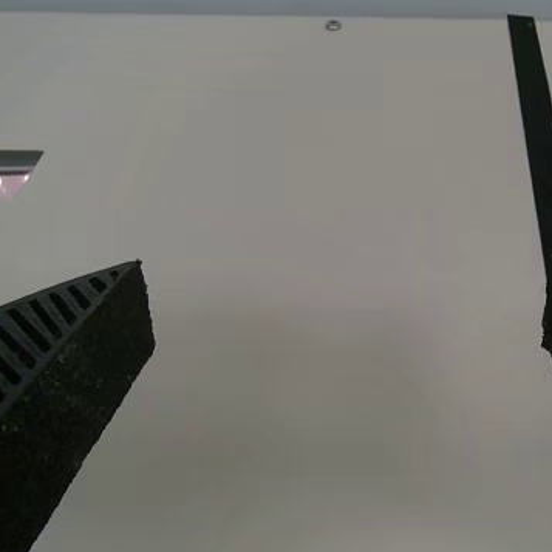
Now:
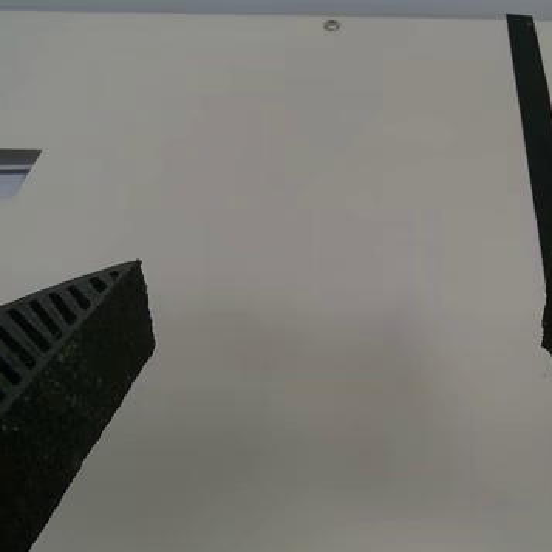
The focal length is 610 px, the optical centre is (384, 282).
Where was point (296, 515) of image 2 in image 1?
[296, 515]
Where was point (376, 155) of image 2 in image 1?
[377, 155]
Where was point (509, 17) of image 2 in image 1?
[510, 18]
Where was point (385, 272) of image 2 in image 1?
[386, 273]
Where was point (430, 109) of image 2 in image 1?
[431, 109]
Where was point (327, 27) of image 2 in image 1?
[328, 27]
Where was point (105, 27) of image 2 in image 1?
[107, 28]
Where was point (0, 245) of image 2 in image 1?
[1, 245]
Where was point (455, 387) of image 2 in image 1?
[456, 387]
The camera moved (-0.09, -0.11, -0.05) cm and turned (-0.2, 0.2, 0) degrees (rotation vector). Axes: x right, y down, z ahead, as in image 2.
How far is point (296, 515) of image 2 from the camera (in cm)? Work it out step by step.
Match in image 1: (296, 515)
Lens distortion: small
With the camera's turn undone = (296, 515) rotated by (0.2, -0.2, 0) degrees = (294, 513)
Parallax in x = 294 - 296 = -2 px, too small to triangulate
Depth ≈ 27.2 cm
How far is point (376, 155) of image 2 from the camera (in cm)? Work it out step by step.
Match in image 1: (377, 155)
Lens distortion: small
With the camera's turn undone = (377, 155) rotated by (0.2, -0.2, 0) degrees = (375, 153)
Parallax in y = 153 - 155 = -2 px, too small to triangulate
Depth ≈ 42.6 cm
